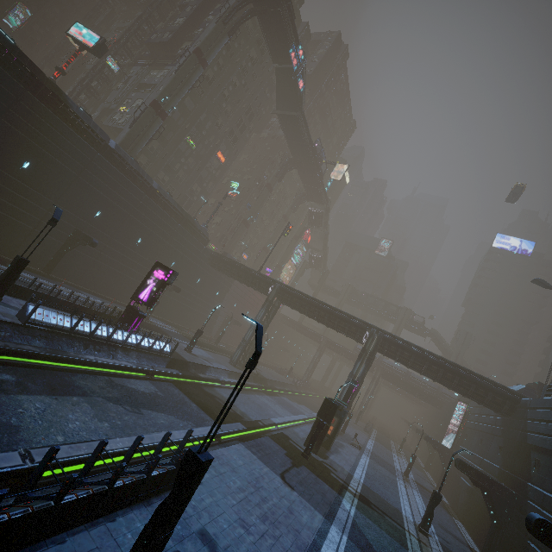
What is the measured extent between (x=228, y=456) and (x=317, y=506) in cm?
476

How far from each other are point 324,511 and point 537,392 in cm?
2916

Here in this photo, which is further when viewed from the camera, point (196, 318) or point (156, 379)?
point (196, 318)

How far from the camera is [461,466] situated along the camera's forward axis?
19.8m

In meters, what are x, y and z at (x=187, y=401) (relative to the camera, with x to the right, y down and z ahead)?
(-6.07, 8.61, 18.94)

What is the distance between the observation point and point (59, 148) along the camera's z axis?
76.8 ft

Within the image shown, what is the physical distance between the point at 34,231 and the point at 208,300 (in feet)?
83.5

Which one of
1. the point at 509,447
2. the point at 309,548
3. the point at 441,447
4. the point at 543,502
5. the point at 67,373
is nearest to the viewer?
the point at 309,548

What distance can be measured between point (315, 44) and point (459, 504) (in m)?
91.7

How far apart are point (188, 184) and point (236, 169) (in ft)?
64.8

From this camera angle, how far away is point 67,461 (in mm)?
7906

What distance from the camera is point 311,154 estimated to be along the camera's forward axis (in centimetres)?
5253

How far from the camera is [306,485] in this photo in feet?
46.6

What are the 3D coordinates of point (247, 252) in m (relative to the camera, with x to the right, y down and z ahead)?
(-7.03, -5.95, 69.19)

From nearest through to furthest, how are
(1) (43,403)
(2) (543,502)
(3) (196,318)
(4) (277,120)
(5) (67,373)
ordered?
(1) (43,403) < (5) (67,373) < (2) (543,502) < (3) (196,318) < (4) (277,120)

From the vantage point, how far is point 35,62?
201 ft

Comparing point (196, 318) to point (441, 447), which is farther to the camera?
point (196, 318)

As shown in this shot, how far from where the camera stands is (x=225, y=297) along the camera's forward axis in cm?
5022

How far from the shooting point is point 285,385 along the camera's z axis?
48.4 m

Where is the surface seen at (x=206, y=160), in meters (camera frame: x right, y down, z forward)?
(-12.04, -19.97, 47.88)

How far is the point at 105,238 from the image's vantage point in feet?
95.8

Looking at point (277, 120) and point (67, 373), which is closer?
point (67, 373)

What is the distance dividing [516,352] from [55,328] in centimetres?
9787
